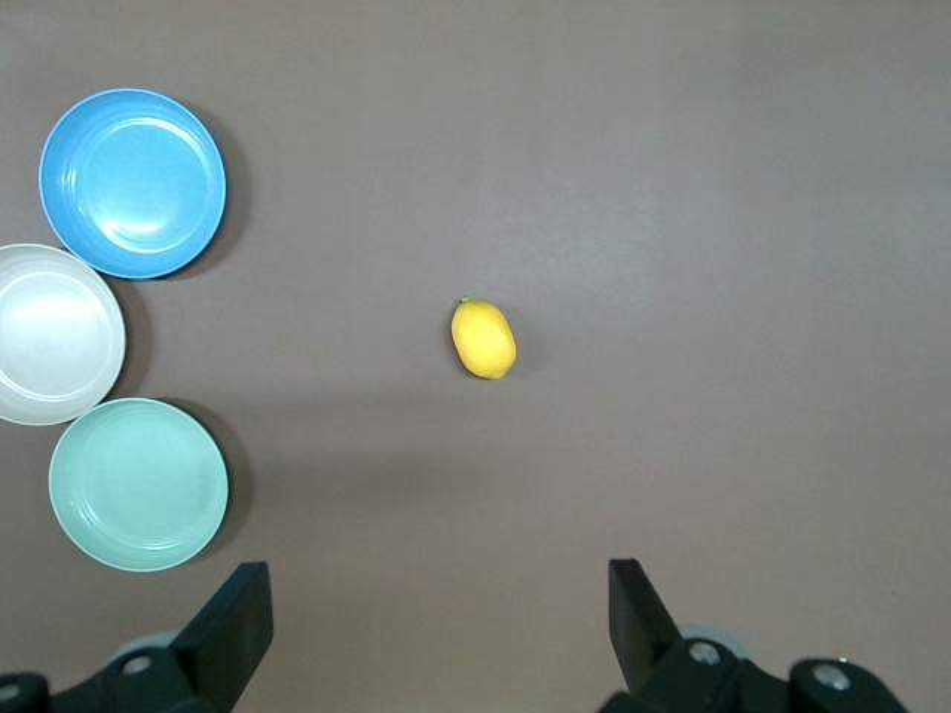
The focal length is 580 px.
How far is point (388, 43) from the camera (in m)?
0.613
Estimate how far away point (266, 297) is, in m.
0.641
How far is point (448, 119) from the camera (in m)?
0.620
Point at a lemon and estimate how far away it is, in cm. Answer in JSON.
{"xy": [483, 340], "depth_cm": 58.4}
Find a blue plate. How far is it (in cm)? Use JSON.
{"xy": [130, 164], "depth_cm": 62.4}
